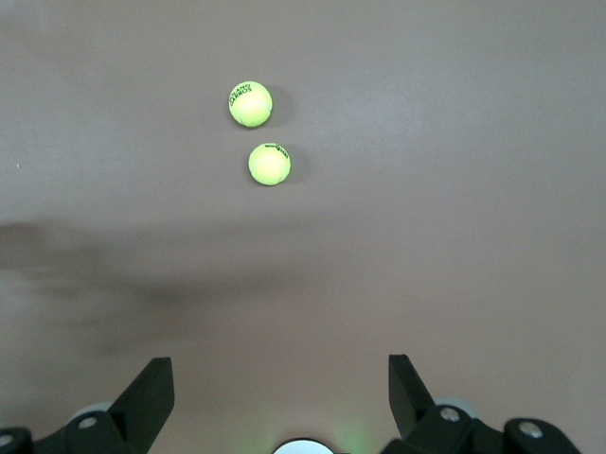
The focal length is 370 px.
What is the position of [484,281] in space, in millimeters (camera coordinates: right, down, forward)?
(322, 95, 656)

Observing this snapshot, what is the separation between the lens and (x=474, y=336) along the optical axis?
0.68 m

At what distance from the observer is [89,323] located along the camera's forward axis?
69.7 centimetres

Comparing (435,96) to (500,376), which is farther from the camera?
(500,376)

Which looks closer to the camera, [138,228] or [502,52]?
[502,52]

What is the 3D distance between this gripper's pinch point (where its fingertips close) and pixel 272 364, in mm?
575

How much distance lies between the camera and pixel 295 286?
66.9 cm

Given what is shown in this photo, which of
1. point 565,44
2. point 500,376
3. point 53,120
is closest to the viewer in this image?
point 565,44

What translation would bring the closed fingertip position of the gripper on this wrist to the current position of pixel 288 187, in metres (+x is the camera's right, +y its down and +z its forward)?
(-0.019, -0.130, 0.473)

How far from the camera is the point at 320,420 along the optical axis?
71.8 cm

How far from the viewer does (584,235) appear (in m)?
0.63

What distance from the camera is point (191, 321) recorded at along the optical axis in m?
0.69

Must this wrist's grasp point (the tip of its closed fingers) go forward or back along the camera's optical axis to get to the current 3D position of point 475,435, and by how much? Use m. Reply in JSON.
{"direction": "back", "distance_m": 0.064}

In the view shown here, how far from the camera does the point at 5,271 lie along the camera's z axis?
2.236ft

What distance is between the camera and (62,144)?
63.5cm

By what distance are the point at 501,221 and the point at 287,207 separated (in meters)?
0.37

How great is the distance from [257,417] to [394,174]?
538 millimetres

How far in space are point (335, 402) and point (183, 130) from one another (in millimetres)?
580

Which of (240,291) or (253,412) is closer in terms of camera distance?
(240,291)

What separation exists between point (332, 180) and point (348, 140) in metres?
0.07

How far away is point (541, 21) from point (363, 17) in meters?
0.28

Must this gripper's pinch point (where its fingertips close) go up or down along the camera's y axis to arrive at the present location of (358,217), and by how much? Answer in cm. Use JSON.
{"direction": "up", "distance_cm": 8.0}

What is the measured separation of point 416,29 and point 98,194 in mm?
609

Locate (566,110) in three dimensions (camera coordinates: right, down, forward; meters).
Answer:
(0.431, -0.195, 0.598)

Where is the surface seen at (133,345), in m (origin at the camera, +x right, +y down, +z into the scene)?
(-0.332, 0.226, 0.702)

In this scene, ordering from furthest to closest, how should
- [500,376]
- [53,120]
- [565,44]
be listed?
[500,376] > [53,120] > [565,44]

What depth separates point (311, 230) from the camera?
64.9 cm
